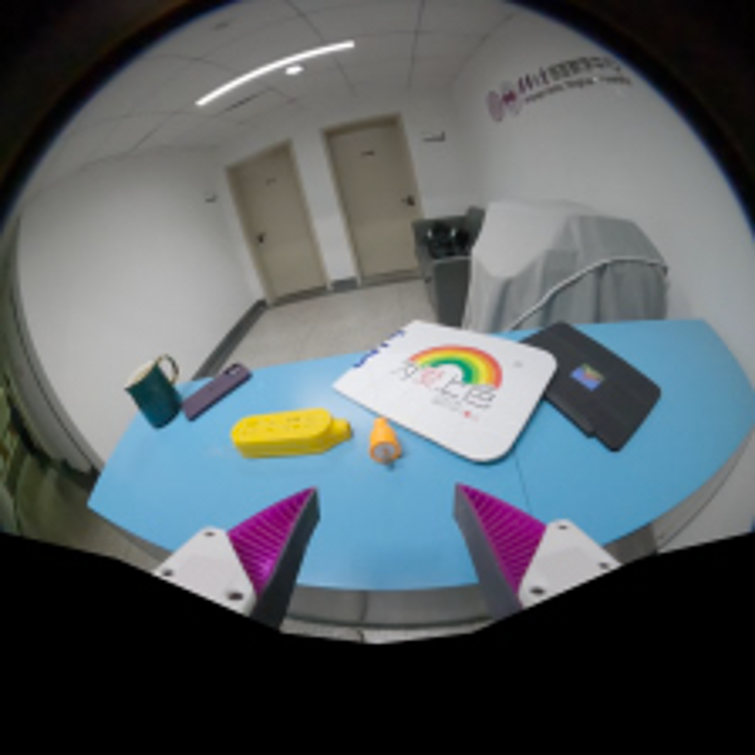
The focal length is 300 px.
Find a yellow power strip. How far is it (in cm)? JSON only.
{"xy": [288, 433], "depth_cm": 35.8}
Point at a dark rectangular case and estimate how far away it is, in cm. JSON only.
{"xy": [598, 379], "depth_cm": 33.9}
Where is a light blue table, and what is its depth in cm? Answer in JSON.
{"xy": [203, 490], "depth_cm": 34.0}
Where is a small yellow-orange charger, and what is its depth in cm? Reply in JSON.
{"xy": [389, 443], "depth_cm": 32.1}
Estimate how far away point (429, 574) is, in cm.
21.8
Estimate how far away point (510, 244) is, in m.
0.733
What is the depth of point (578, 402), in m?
0.320
